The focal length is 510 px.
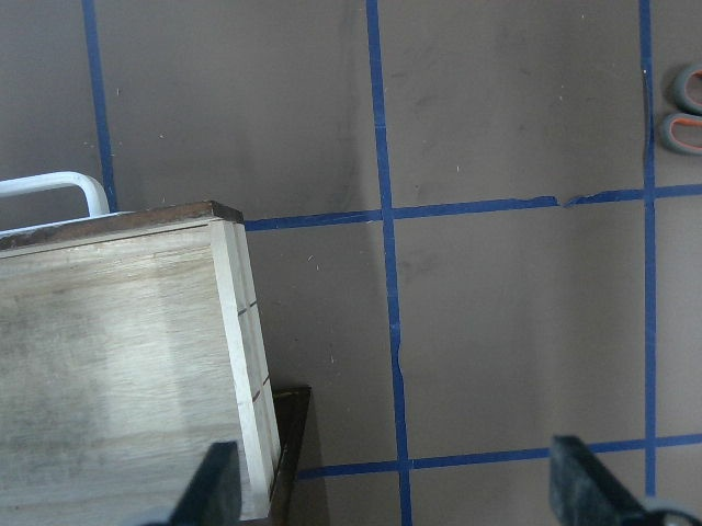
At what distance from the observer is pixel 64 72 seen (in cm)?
43.8

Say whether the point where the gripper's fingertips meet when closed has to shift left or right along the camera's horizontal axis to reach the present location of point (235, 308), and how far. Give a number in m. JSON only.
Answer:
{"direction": "left", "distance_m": 0.080}

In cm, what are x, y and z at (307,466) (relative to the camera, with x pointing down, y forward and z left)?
(19.1, 48.2, 4.2)

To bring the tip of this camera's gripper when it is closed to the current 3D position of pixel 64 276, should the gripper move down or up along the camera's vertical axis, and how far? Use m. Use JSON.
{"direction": "up", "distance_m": 0.050}

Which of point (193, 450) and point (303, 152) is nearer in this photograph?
point (193, 450)

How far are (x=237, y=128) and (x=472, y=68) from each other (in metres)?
0.211

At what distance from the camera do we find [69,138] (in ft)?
1.460

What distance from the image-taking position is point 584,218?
18.08 inches

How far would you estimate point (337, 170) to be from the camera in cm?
45.1

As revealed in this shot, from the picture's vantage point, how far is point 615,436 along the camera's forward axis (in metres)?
0.484

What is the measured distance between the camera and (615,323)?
471 mm

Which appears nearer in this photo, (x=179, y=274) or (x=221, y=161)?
(x=179, y=274)

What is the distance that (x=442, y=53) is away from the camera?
1.443 feet

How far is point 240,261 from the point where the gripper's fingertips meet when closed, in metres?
0.194

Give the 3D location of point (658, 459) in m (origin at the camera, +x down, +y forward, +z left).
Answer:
(0.188, 0.487, -0.295)

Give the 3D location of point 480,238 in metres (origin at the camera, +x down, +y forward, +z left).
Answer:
(-0.024, 0.460, -0.116)

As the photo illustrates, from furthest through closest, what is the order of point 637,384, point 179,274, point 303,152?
point 637,384, point 303,152, point 179,274

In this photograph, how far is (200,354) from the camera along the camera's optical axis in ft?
1.130

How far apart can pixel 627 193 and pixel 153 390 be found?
1.397 feet

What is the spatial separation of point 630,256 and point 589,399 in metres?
0.138

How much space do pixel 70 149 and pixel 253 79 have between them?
0.567 ft

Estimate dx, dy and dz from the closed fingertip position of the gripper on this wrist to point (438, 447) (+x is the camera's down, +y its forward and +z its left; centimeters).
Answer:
(11.6, 32.2, -6.9)

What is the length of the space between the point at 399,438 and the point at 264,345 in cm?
15.5

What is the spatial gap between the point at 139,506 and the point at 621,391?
423mm

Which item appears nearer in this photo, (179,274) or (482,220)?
(179,274)

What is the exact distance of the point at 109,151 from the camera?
0.447 meters

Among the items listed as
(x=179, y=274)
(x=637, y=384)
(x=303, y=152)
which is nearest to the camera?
(x=179, y=274)
